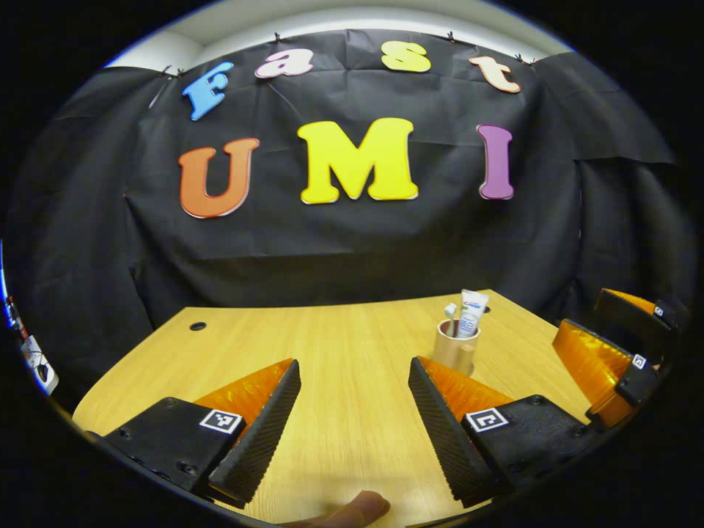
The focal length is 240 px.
How far does the camera sit from the spot at x=248, y=155? Give it in centimetres.
44.0 centimeters
What's the depth to the spot at x=262, y=266? Give it in centimetres.
49.2 centimeters
What's the camera's distance to the spot at x=386, y=284? Give it in centimetres.
52.7 centimeters
Compare the depth of the spot at x=352, y=447 and the spot at x=391, y=410. Which is farther?
the spot at x=391, y=410
